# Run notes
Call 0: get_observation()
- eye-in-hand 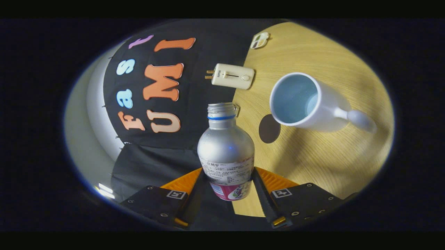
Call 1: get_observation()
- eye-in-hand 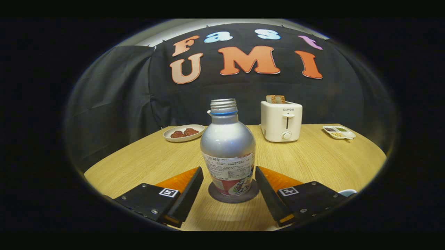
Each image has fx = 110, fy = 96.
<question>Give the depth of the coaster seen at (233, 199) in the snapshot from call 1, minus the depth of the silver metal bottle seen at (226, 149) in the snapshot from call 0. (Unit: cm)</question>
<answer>6.2 cm</answer>
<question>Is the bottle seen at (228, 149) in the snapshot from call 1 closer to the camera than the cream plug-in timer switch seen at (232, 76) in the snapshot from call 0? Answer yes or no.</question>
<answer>Yes</answer>
